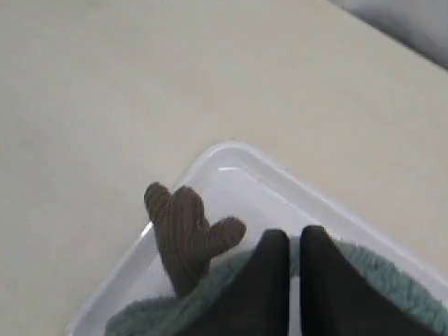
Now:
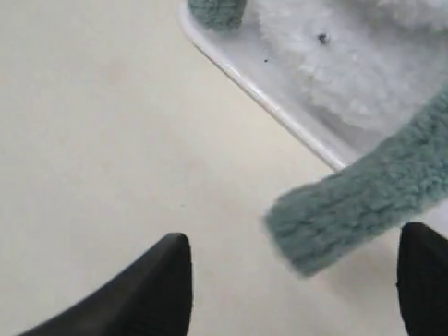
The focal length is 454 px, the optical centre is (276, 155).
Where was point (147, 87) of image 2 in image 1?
out of view
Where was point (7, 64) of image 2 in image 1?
out of view
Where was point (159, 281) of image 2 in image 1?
on the gripper
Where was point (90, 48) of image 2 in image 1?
out of view
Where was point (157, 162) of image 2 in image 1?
out of view
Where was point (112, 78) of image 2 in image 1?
out of view
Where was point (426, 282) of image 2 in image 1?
on the gripper
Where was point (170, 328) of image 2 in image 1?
on the gripper
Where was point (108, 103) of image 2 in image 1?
out of view
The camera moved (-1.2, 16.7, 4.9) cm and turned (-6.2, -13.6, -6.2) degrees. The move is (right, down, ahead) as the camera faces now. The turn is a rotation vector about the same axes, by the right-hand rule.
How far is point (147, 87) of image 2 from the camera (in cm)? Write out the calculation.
In image 1: out of view, so can't triangulate
Depth ≈ 29.4 cm
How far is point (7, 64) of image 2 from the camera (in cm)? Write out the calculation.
In image 1: out of view, so can't triangulate
Depth ≈ 31.6 cm
